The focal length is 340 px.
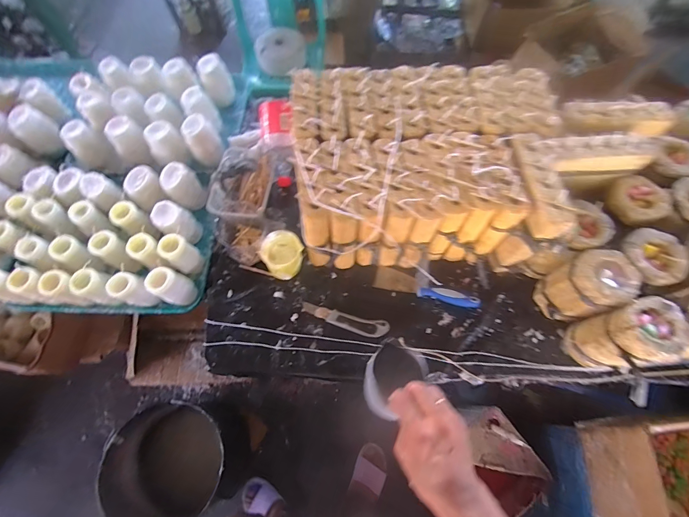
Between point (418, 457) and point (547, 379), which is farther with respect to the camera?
point (547, 379)

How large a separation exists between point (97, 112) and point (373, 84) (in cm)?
71.8

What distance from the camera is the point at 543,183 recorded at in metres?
0.55

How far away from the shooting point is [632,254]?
56.5cm

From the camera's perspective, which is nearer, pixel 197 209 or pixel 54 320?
pixel 197 209

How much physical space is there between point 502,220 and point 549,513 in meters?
0.93

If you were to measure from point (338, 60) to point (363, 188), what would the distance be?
1.51 meters

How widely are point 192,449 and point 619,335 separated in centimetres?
126.7

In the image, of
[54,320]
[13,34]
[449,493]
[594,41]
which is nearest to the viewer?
[449,493]

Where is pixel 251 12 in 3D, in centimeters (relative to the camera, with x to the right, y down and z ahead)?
(-59.9, -157.6, 216.2)

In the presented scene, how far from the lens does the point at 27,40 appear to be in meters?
1.89

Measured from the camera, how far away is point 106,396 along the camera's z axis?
4.702 feet

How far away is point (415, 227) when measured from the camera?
59.1 centimetres

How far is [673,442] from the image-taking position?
779 millimetres

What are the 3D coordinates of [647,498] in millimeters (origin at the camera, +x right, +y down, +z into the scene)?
(535, 424, 596)

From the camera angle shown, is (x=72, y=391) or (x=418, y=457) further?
(x=72, y=391)

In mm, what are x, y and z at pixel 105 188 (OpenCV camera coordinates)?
(-537, -158, 756)

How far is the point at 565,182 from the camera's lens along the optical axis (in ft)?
2.08

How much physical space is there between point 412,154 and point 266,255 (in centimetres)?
33.3

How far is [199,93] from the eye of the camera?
813 millimetres

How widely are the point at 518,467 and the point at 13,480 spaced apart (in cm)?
181.9

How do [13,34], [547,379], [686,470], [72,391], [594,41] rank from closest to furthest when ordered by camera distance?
[547,379] → [686,470] → [594,41] → [72,391] → [13,34]

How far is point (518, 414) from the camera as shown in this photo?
1.33 meters
